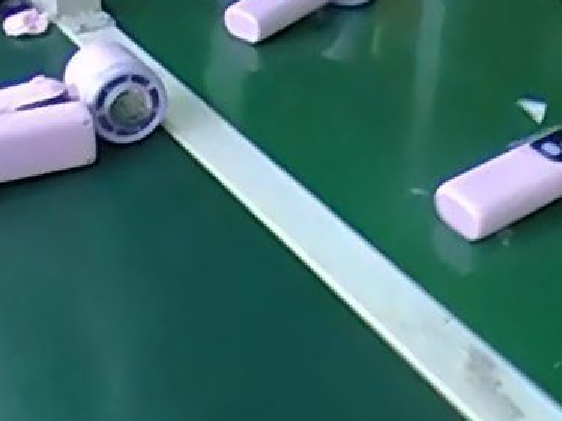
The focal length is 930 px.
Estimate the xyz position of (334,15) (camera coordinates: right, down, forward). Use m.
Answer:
(0.049, -0.180, 0.861)

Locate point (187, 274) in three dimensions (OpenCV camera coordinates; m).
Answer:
(-0.061, 0.042, 0.606)

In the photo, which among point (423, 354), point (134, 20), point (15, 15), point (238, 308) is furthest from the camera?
point (134, 20)

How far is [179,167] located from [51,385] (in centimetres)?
16.7

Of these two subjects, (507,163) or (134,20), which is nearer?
(507,163)

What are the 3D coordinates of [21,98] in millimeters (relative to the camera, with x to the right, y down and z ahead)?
(-169, -73, 614)

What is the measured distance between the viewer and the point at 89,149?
61.6cm

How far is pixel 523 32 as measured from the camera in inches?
43.40

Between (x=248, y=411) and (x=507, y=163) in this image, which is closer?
(x=507, y=163)

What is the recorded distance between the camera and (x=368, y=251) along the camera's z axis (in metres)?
0.541

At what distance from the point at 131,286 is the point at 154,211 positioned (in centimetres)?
5.6

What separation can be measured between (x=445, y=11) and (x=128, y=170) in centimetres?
55.8

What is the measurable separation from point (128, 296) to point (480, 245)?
22.4 cm

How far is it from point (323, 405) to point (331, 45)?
36.7 centimetres

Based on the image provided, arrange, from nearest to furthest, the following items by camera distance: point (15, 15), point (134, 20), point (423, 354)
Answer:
1. point (423, 354)
2. point (15, 15)
3. point (134, 20)

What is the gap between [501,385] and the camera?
45.3 cm

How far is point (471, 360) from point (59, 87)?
0.327 m

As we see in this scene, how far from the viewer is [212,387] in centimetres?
62.0

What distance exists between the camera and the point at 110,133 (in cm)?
62.9

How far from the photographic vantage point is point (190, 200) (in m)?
0.629

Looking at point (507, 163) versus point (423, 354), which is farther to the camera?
point (507, 163)

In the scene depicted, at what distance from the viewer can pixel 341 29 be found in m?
0.871

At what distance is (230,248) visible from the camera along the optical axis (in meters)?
0.614
